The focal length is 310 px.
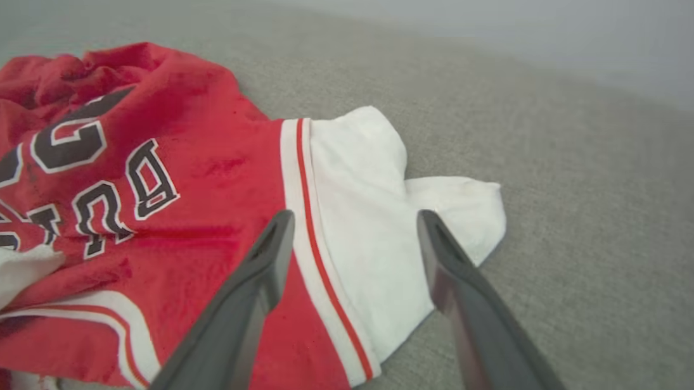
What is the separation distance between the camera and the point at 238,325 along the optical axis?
6.5 centimetres

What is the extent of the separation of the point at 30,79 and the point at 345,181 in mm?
279

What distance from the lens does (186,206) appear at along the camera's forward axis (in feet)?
0.591

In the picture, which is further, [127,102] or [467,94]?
[467,94]

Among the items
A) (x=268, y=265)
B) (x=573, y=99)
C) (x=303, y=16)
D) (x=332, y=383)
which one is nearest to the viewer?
(x=268, y=265)

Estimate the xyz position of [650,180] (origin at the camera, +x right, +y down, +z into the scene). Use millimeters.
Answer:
(188, -9, 183)

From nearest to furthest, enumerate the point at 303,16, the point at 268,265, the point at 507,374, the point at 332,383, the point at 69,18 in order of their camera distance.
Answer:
the point at 507,374 < the point at 268,265 < the point at 332,383 < the point at 303,16 < the point at 69,18

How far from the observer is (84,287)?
15.9cm

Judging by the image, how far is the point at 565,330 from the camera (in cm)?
13.7

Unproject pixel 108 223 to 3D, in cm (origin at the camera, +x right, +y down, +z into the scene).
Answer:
(-13.8, 1.7, 17.7)

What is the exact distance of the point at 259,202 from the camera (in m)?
0.179

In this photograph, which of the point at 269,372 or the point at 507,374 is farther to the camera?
the point at 269,372

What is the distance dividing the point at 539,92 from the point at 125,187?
30.3cm

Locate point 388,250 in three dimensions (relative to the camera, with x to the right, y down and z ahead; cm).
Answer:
(2.1, 2.8, 15.6)

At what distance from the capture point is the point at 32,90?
24.1 cm

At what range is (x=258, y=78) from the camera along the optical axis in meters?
0.273

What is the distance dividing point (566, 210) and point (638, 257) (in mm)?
40

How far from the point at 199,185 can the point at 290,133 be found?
6.4 centimetres

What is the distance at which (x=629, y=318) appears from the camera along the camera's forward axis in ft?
0.452

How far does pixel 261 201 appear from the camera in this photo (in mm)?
180

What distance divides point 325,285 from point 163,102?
0.167m

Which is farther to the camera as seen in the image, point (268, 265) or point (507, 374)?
point (268, 265)

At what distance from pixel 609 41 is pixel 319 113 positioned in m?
0.387
